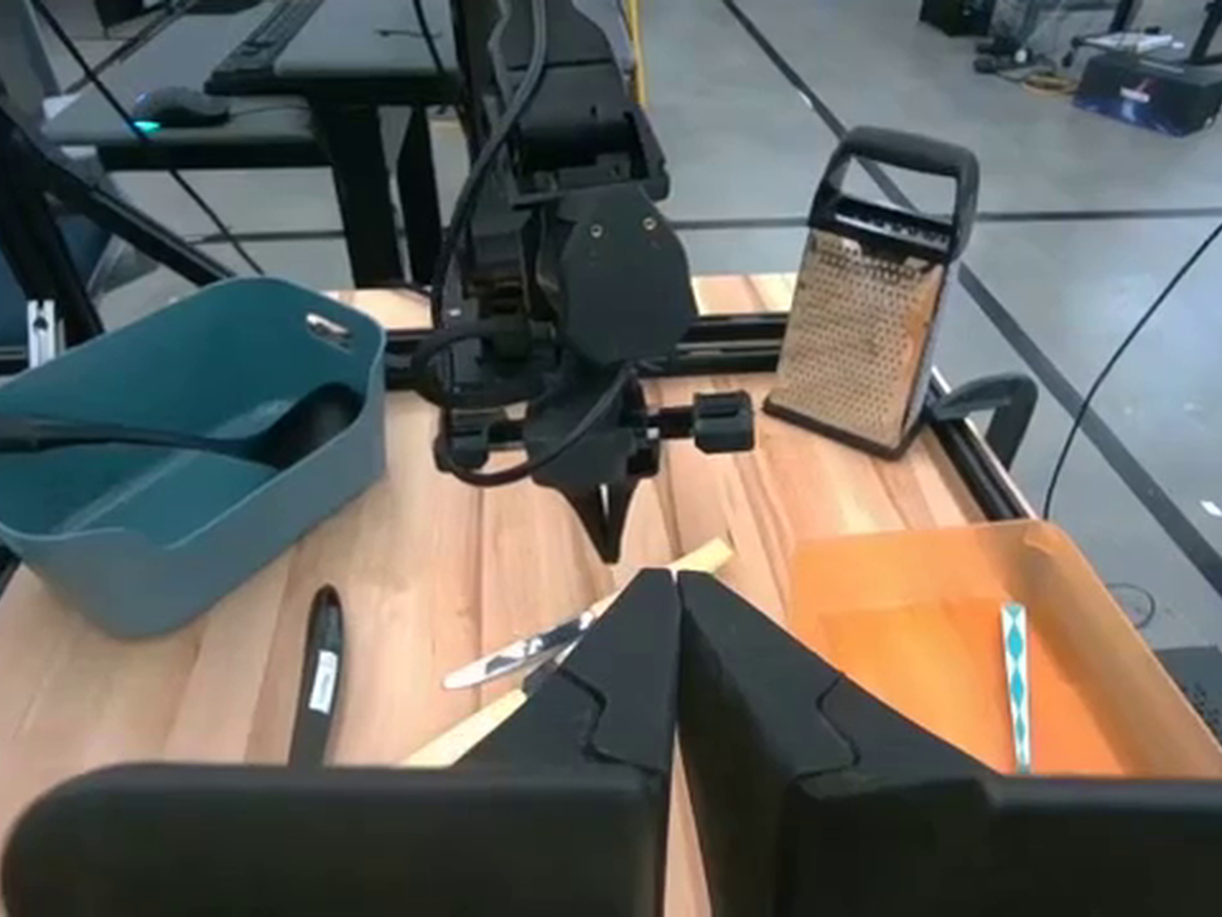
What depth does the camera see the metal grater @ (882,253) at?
61 cm
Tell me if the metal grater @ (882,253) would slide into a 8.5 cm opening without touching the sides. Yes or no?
No
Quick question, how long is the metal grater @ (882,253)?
25 cm
